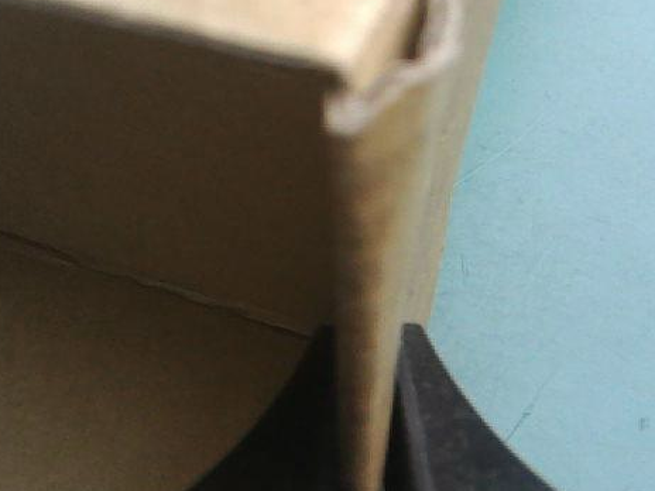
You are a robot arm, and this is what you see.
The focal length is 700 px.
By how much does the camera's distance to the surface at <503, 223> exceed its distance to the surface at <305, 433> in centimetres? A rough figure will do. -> 18
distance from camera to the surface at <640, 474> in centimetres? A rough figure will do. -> 22
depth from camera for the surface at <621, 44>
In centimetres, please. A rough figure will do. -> 31
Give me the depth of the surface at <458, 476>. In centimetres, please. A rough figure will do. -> 8
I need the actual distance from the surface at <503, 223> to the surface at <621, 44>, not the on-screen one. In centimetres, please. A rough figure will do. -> 12
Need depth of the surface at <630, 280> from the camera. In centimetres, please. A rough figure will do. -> 26
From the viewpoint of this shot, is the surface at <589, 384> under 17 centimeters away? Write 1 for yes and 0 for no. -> 0
